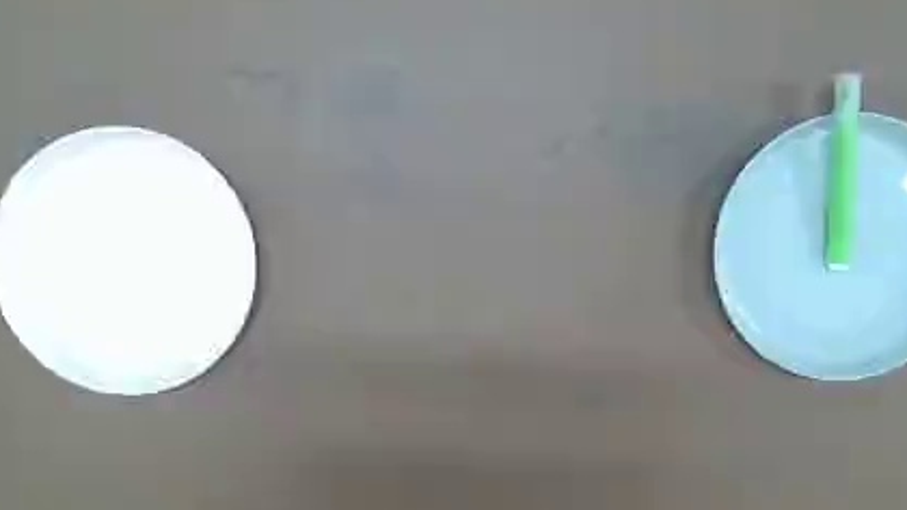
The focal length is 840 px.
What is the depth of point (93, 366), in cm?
58.7
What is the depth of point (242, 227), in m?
0.57
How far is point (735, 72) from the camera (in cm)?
57.6
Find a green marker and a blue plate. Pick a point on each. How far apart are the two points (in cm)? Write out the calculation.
Green marker: at (838, 251), depth ~ 57.9 cm
Blue plate: at (858, 323), depth ~ 58.9 cm
Difference in the image plane ~ 5.3 cm
Depth difference = 58.9 - 57.9 = 1.0 cm
Distance = sqrt(difference in the image plane**2 + depth difference**2) = sqrt(5.3**2 + 1.0**2) = 5.4 cm
